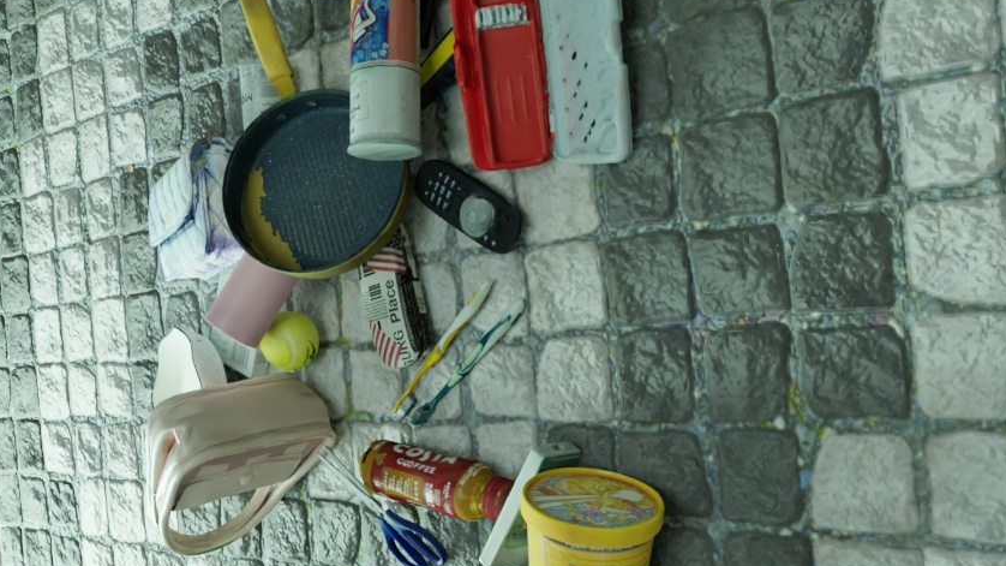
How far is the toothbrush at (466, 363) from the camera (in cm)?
107.6
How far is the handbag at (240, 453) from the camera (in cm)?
121.9
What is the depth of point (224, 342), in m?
1.279
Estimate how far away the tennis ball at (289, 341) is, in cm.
121.4
